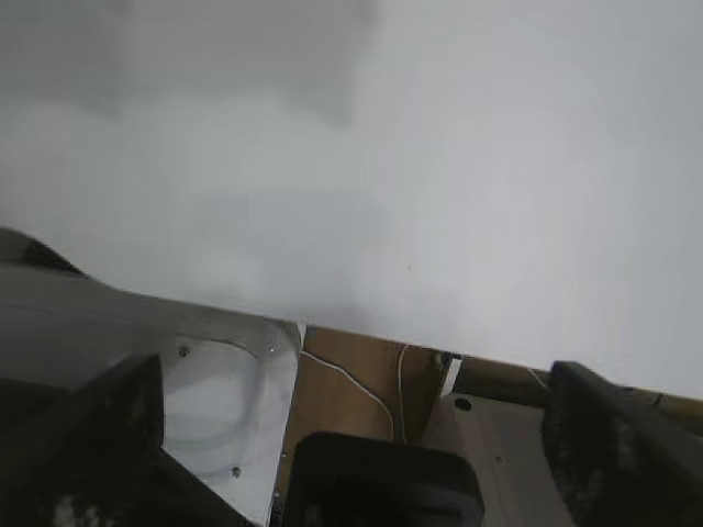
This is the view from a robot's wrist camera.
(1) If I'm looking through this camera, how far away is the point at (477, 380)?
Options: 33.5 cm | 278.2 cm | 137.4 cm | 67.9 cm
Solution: 137.4 cm
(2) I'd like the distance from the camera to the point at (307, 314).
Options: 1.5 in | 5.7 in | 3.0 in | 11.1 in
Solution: 11.1 in
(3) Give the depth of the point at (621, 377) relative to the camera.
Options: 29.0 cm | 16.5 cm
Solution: 29.0 cm
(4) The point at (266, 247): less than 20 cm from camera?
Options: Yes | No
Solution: No
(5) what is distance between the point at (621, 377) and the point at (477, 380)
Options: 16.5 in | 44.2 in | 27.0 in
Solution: 44.2 in
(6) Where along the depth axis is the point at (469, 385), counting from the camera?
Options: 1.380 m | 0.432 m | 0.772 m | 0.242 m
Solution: 1.380 m
